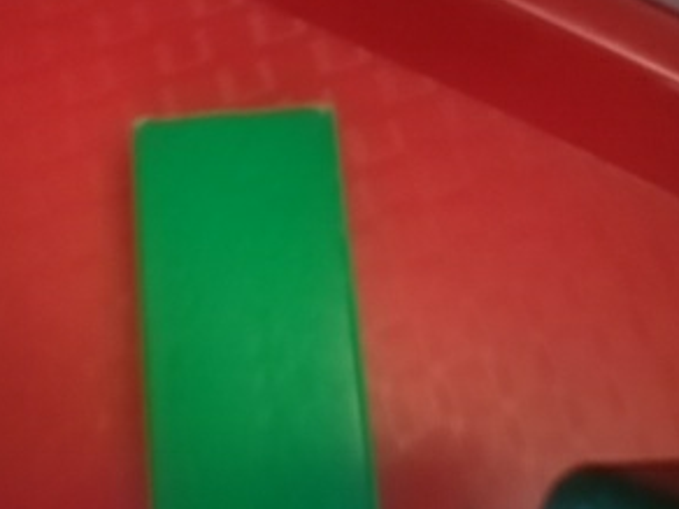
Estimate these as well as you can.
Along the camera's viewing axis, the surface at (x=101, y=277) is 110 millimeters out.
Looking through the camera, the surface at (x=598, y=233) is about 119 millimeters away.
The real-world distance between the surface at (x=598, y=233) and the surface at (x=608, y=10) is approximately 32 millimeters.
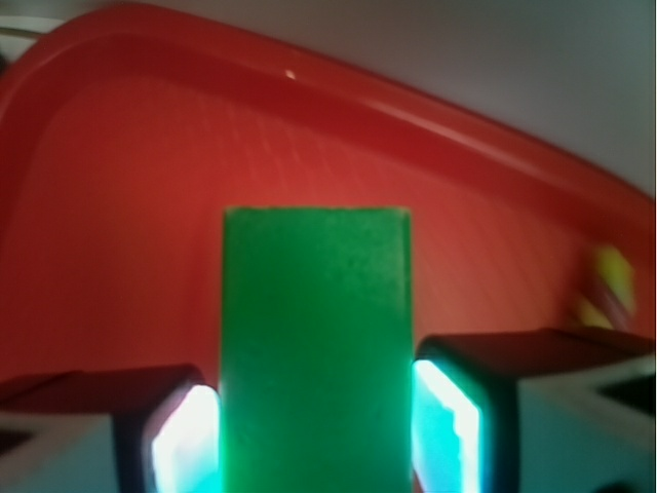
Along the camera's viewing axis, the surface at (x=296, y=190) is 110 millimeters out.
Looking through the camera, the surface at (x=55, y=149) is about 110 millimeters away.
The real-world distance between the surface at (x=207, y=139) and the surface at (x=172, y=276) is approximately 47 millimeters.
